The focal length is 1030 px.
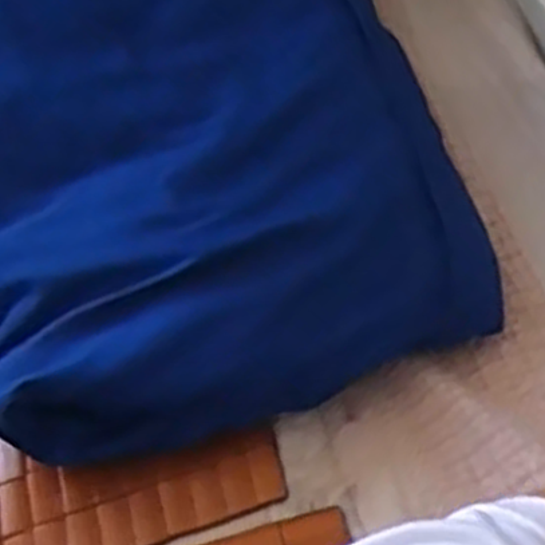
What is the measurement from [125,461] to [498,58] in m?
0.543

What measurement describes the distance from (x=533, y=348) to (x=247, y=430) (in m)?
0.224

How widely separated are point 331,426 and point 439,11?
511mm

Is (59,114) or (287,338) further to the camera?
(59,114)

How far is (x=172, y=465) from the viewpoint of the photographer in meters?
0.755

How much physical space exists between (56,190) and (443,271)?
12.09 inches

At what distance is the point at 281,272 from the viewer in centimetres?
73.4

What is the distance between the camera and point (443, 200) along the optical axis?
787 mm

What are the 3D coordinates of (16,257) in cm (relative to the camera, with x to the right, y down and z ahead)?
(-19.3, -1.2, 80.2)

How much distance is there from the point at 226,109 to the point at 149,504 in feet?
1.000

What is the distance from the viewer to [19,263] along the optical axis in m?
0.799

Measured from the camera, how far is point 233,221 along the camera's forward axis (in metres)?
0.758

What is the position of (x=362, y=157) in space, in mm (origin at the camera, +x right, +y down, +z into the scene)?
(70, -90, 796)

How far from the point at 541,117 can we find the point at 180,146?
35.9 cm

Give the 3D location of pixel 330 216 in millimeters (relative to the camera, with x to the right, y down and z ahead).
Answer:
(43, -42, 766)

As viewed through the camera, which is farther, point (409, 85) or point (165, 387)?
point (409, 85)

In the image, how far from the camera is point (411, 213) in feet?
2.523

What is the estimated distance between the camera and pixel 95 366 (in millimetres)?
716

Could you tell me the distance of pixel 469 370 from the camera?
2.511ft

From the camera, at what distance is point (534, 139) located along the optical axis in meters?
0.927

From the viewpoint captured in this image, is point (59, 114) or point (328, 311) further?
point (59, 114)
